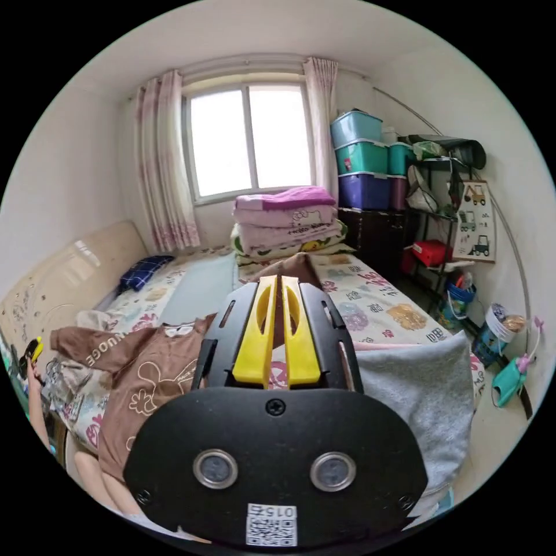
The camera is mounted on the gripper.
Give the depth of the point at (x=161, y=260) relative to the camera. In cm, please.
Around 224 cm.

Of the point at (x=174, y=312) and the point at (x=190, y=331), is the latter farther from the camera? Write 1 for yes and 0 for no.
0

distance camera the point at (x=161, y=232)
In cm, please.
I'd estimate 225 cm.

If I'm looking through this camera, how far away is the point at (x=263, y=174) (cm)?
245 cm or so.

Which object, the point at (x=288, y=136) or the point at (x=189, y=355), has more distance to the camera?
The point at (x=288, y=136), it's more distant.

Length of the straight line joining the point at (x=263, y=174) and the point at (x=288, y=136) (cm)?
approx 83 cm

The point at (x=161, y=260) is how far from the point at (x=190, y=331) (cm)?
Best guess: 192 cm.

